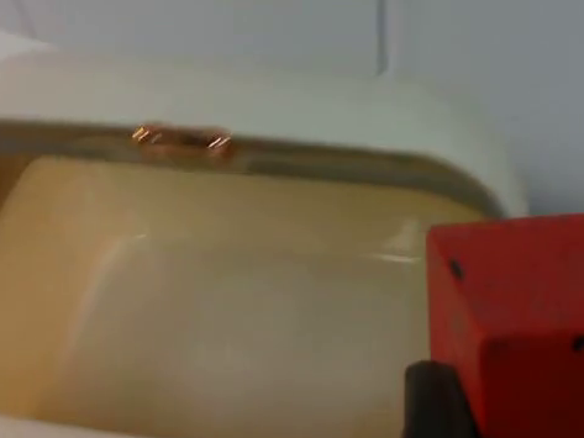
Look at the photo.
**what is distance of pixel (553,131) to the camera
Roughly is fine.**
58 centimetres.

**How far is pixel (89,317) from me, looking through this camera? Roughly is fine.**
60 centimetres.

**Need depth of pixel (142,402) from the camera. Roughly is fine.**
55 centimetres.

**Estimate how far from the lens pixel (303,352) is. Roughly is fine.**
56 centimetres.

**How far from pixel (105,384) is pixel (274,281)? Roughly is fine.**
15 centimetres.

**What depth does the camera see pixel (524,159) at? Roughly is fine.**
62 centimetres.

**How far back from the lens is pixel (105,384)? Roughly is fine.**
56 centimetres.

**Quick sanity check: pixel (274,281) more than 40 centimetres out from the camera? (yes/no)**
Yes.

